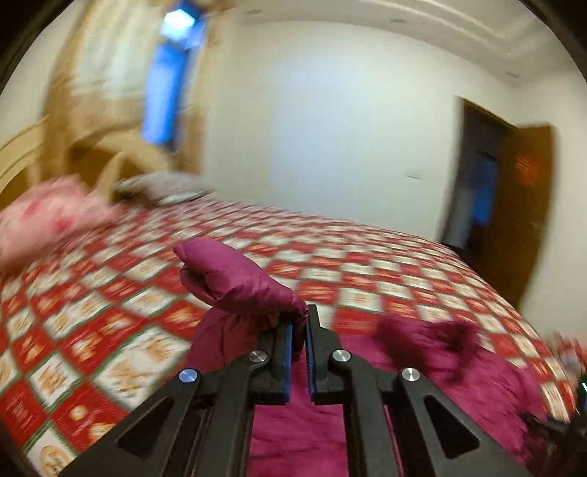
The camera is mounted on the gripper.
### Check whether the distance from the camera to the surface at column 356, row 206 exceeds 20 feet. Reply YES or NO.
NO

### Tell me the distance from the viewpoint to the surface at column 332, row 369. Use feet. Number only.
0.2

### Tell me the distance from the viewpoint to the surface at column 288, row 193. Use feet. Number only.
6.8

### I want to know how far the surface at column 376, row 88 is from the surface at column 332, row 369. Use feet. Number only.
7.7

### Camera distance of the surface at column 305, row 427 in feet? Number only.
0.5

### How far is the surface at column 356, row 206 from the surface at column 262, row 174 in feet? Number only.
3.1

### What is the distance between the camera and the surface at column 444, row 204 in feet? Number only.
6.2

